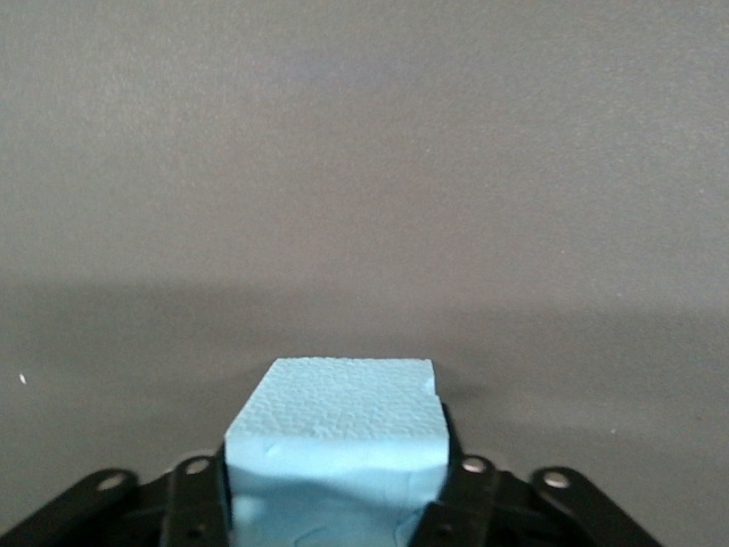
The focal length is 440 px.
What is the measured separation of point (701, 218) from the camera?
0.499ft

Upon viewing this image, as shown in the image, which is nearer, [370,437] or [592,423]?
[370,437]

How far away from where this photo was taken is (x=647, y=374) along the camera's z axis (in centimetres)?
16.1

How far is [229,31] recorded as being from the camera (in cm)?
15.3

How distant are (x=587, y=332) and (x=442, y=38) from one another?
11.6 centimetres

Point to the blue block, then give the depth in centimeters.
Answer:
(333, 439), 11.0 centimeters

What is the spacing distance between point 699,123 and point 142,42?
0.639 feet

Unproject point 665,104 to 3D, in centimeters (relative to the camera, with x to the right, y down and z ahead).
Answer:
(10.1, -5.8, 14.7)

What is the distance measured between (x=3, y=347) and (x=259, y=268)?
4.36 inches

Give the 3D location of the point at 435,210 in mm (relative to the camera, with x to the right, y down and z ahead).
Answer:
(24, -23, 157)

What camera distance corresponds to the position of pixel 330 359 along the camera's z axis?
0.166m

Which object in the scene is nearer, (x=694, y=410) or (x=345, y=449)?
(x=345, y=449)

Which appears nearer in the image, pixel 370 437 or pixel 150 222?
pixel 370 437

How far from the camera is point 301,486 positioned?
0.110 meters

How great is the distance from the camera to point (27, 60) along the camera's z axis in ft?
0.520

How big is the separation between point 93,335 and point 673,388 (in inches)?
8.74

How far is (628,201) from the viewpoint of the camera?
0.153 meters

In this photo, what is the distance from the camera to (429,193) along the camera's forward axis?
0.157m
